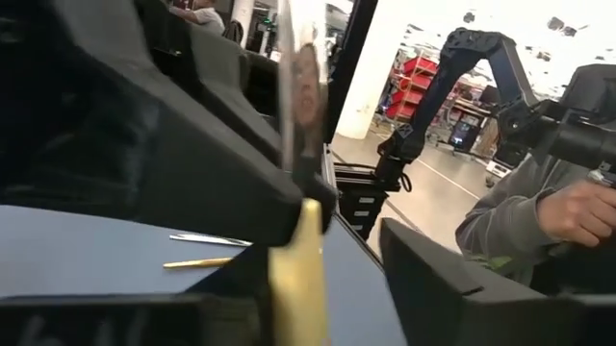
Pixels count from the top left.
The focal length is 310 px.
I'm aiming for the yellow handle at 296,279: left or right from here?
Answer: For the yellow handle at 296,279, it's left.
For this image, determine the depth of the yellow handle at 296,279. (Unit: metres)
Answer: Its depth is about 0.065m.
